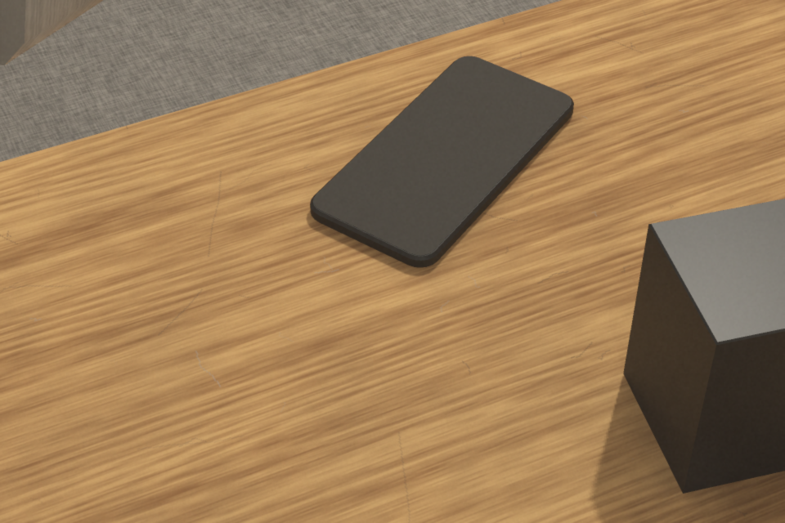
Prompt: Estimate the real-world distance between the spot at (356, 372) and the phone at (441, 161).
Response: about 145 mm

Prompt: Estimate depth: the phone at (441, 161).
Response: about 863 mm

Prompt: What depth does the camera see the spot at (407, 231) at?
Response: about 826 mm

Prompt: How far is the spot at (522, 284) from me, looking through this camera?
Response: about 812 mm

